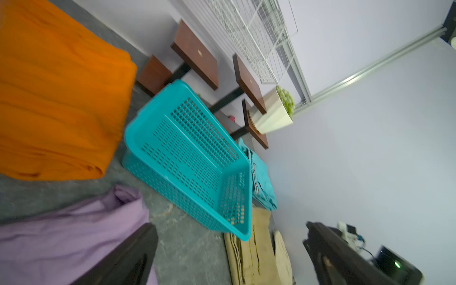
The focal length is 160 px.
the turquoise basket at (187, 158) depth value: 48.6 centimetres
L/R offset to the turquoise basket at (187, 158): 12.4 centimetres to the left
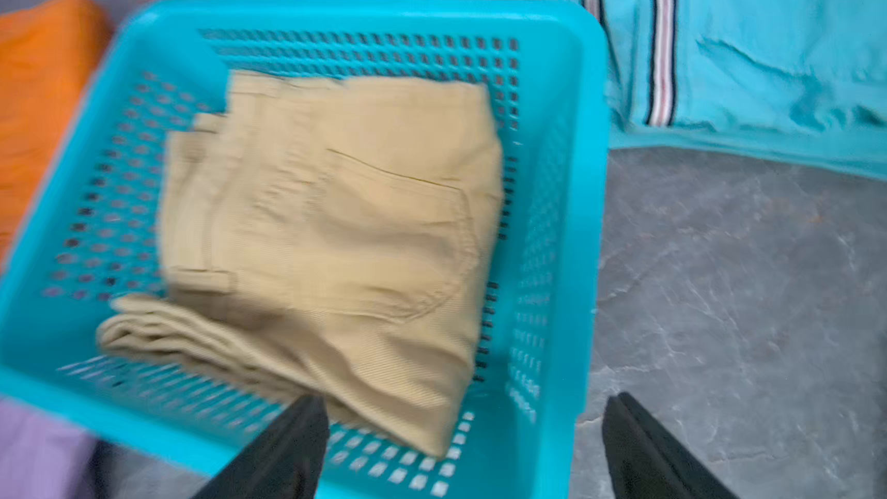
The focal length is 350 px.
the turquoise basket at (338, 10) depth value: 21.8 centimetres
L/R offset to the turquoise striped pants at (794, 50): 24.0 centimetres to the right
